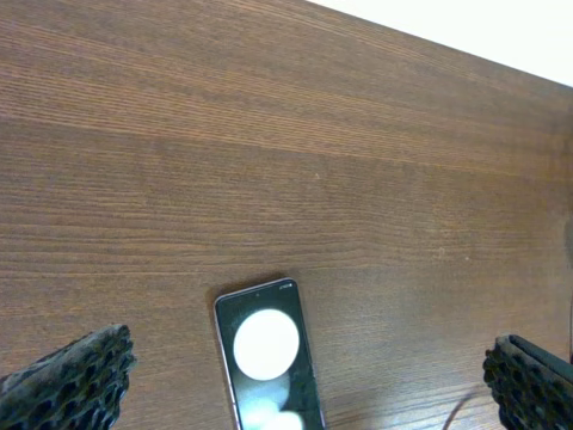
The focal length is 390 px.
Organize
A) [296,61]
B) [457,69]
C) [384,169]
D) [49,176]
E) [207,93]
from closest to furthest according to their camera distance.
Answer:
[49,176] < [207,93] < [296,61] < [384,169] < [457,69]

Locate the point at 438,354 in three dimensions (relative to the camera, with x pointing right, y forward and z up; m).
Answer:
(0.161, 0.396, -0.147)

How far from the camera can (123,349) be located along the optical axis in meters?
0.10

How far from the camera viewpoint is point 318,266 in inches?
13.75

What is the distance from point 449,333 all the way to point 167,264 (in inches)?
11.74

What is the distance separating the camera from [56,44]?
0.28 metres

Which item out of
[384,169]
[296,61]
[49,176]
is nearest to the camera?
[49,176]

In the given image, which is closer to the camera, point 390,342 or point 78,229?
point 78,229

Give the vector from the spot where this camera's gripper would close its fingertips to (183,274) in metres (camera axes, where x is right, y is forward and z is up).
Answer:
(-0.085, 0.209, -0.011)

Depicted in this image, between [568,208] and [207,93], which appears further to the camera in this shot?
[568,208]

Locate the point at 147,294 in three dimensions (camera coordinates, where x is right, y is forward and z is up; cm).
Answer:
(-10.1, 29.2, -5.8)

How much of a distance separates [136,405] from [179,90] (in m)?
0.24

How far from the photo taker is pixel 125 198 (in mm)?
293

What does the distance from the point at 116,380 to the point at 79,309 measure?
0.21 metres

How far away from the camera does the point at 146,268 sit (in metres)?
0.29

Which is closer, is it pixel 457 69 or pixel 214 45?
pixel 214 45

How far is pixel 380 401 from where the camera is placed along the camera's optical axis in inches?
14.24

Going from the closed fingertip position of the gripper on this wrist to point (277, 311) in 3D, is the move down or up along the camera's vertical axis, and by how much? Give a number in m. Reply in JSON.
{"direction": "down", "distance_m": 0.046}

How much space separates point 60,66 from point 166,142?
0.281 ft

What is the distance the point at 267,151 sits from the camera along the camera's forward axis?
13.41 inches

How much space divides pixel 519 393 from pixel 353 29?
1.255 feet

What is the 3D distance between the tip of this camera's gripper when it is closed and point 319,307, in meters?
0.26

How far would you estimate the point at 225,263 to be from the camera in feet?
1.04

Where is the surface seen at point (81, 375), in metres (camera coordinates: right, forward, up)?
(-0.040, 0.080, -0.032)

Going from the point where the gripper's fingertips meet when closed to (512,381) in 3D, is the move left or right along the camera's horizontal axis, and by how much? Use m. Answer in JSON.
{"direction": "right", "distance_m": 0.045}

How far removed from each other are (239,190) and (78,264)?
0.418 ft

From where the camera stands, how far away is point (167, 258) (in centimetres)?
30.0
